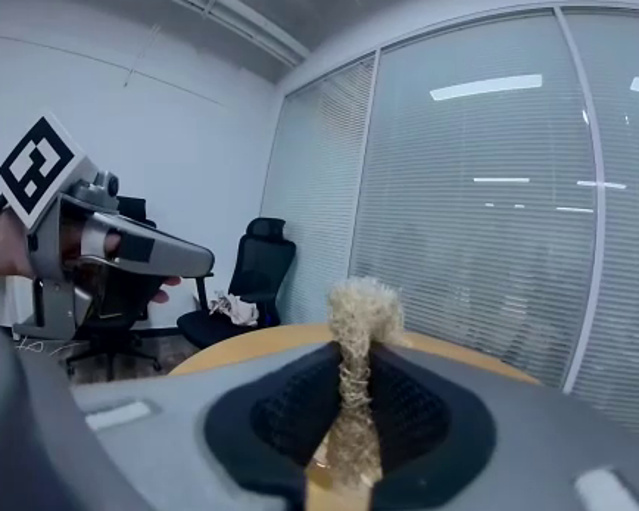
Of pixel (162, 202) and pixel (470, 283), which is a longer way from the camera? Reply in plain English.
Pixel (162, 202) is more distant.

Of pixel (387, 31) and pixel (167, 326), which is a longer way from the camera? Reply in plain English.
Pixel (167, 326) is more distant.

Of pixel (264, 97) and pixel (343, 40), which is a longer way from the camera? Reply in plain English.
Pixel (264, 97) is more distant.

